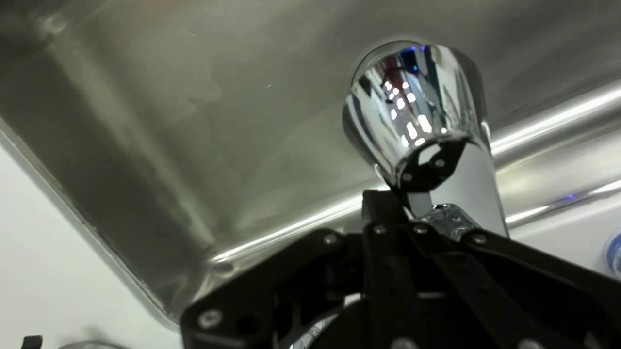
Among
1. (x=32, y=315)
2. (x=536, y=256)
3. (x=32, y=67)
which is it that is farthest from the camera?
(x=32, y=315)

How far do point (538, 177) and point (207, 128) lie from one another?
1.336 feet

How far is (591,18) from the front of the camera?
372 millimetres

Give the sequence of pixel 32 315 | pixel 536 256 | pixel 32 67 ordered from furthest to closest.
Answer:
pixel 32 315 → pixel 32 67 → pixel 536 256

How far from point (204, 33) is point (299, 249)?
382 millimetres

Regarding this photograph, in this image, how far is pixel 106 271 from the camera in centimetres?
40.7

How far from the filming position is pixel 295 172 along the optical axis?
0.484 metres

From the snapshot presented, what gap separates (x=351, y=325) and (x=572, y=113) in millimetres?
438

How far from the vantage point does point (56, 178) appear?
382 millimetres

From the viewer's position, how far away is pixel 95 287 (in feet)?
1.369

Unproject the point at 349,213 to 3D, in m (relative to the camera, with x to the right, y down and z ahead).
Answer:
(0.048, 0.049, 0.477)

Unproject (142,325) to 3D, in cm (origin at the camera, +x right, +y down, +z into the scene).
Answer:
(-20.9, 18.3, 43.6)

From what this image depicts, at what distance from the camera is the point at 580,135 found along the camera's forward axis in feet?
1.305

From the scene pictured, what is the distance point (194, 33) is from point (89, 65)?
0.457 feet

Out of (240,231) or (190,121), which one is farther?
(240,231)

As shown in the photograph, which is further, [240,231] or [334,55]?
[240,231]

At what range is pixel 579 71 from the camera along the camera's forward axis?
394 millimetres

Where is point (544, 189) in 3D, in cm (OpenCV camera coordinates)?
(26.4, 1.6, 40.7)

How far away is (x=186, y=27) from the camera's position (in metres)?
0.419

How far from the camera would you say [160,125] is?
474 mm

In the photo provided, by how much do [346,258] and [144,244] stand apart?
41.0cm

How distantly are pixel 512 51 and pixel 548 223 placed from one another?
0.640ft

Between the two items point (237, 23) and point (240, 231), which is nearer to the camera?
point (237, 23)
